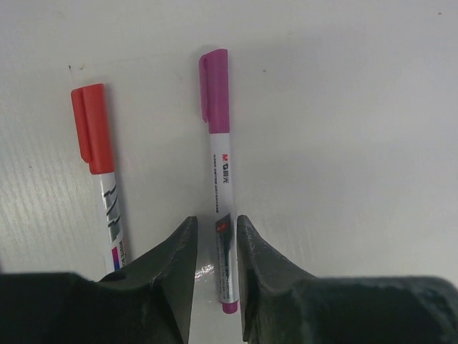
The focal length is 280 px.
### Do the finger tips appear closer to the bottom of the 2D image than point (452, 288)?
No.

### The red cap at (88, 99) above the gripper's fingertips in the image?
Yes.

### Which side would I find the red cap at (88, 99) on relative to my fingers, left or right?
I'm going with left.

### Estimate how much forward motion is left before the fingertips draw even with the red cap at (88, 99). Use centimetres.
Approximately 2.6 centimeters.

